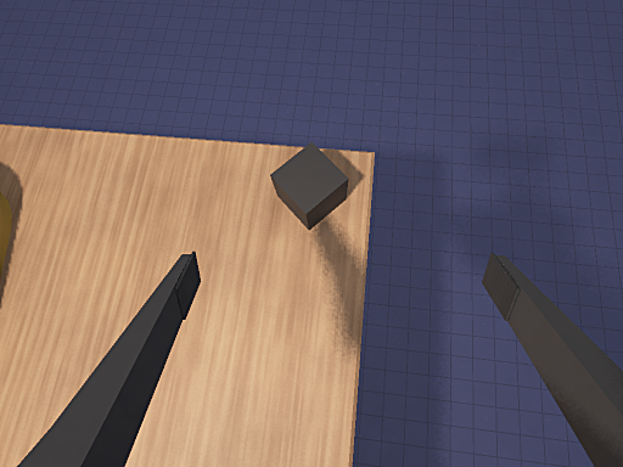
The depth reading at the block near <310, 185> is 19.7 centimeters.
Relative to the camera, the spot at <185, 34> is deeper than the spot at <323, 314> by 102.3 centimeters.
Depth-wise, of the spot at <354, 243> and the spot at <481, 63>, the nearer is the spot at <354, 243>.
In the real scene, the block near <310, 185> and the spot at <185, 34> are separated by 128.5 centimeters, point to point.
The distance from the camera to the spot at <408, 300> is 94.8 centimeters.
